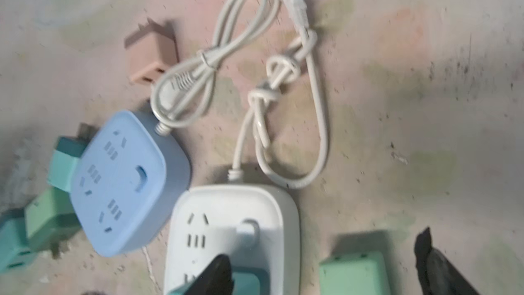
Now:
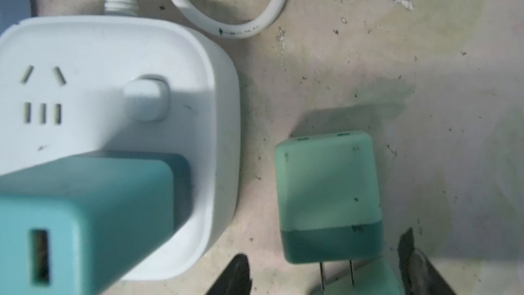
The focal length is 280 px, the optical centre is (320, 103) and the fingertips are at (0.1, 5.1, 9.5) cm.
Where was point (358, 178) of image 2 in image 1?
[370, 290]
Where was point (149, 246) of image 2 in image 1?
out of view
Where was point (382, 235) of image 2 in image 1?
out of view
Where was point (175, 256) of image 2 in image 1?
out of view
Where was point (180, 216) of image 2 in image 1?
out of view
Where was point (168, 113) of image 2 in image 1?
[258, 242]
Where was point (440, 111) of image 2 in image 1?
[436, 237]
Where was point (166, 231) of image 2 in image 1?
out of view
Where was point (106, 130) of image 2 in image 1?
[226, 252]
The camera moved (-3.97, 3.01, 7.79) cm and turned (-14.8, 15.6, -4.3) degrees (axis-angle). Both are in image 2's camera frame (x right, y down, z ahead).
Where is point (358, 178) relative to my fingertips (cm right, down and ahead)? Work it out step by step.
In image 1: (370, 290)
Lens distortion: small
Corrected for the turn = (370, 290) rotated by (14.8, -15.6, 4.3) degrees = (282, 198)
Parallax in x = 282 − 358 = -76 px
Pixels from centre = 282 − 320 = -38 px
Depth = (focal length × move right − pixels from centre × move ahead) / parallax = (280 × (-3.97) − (-38) × 7.79) / (-76) = (-1111.6 − (-296.02)) / (-76) = -815.58 / (-76) = 10.7 cm
Right of the camera ≈ 1.4 cm
Down from the camera ≈ 2.7 cm
Offset = (right, down, depth) − fingertips = (1.4, 2.7, 10.7) − (0.1, 5.1, 9.5) = (1.3, -2.4, 1.2) cm
Would closing now pinch that exact spot? no
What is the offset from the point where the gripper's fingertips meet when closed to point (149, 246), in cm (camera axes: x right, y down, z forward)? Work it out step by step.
In image 1: out of view, so can't triangulate
Estimated depth ≈ 8.8 cm
Right of the camera ≈ -5.4 cm
Down from the camera ≈ 4.2 cm
Offset = (right, down, depth) − fingertips = (-5.4, 4.2, 8.8) − (0.1, 5.1, 9.5) = (-5.5, -0.9, -0.7) cm
Would closing now pinch that exact spot? no
